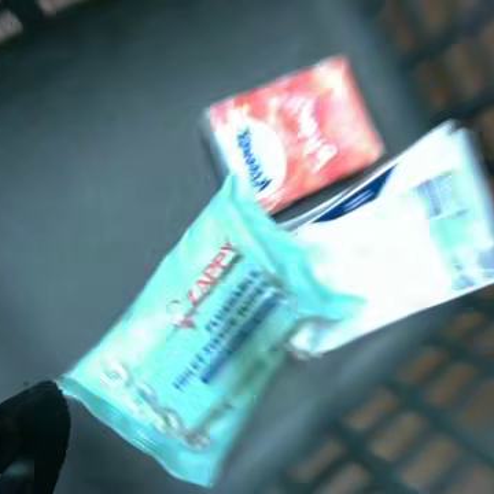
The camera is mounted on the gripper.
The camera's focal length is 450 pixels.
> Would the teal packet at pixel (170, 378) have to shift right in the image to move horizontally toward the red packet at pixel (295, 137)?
yes
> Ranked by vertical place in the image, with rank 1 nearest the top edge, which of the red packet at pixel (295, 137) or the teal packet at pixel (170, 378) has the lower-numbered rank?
the red packet
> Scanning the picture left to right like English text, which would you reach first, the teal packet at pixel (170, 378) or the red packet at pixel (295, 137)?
the teal packet
